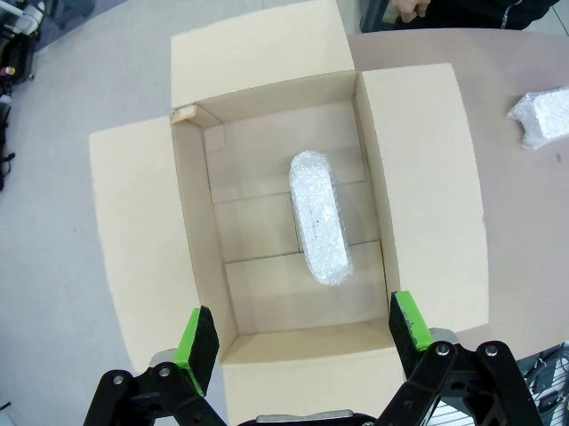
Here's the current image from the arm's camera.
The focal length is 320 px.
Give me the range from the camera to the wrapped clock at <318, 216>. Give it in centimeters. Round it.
around 39 cm

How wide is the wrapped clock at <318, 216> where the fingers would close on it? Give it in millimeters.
around 53 mm

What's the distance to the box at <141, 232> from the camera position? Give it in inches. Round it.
around 15 in

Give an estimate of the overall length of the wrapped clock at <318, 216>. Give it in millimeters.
around 176 mm

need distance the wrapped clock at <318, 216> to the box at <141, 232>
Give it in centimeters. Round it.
around 23 cm

